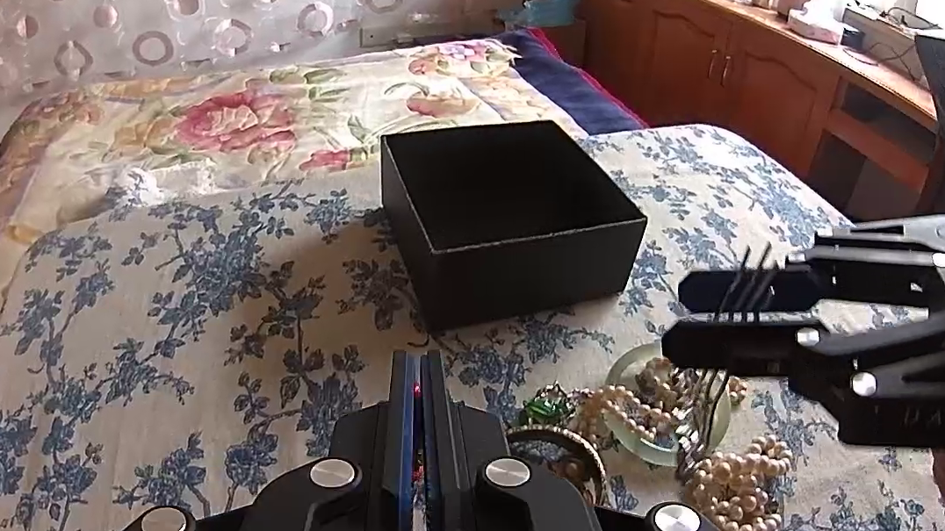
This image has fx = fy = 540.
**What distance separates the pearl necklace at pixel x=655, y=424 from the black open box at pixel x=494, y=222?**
7.1 inches.

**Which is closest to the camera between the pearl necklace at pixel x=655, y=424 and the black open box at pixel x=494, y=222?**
The pearl necklace.

